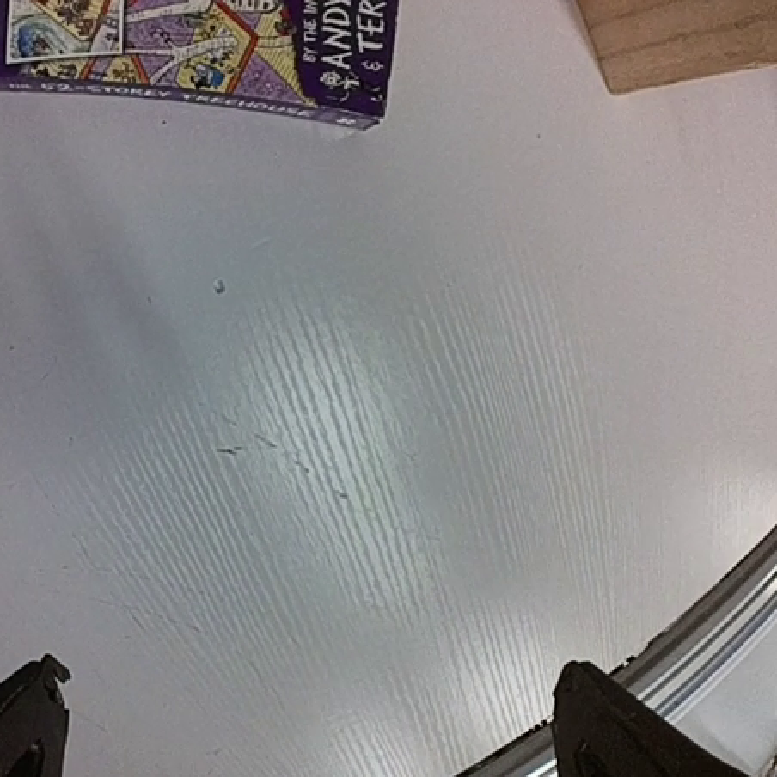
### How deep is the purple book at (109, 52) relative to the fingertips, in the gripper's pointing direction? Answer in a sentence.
That'd be 12.9 centimetres.

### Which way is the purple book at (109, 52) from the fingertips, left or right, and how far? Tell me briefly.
6.7 centimetres to the left, approximately.

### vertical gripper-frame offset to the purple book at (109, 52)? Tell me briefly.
Target offset 12.2 centimetres up.

